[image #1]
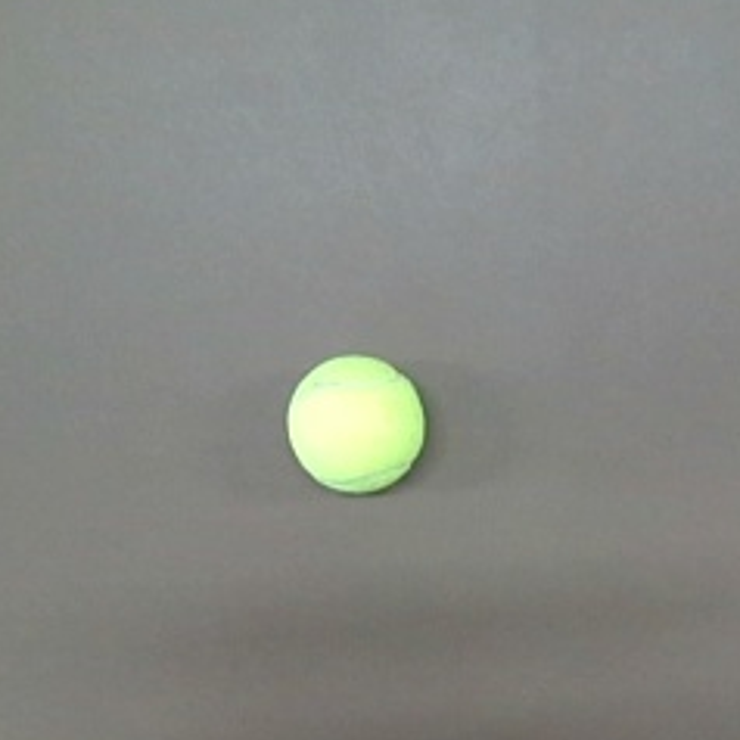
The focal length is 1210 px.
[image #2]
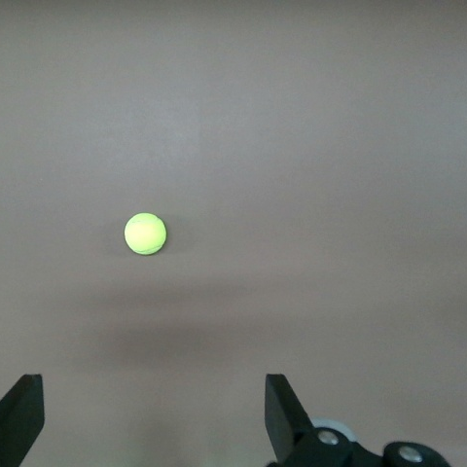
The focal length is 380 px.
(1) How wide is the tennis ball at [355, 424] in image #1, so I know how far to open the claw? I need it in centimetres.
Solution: 6.7 centimeters
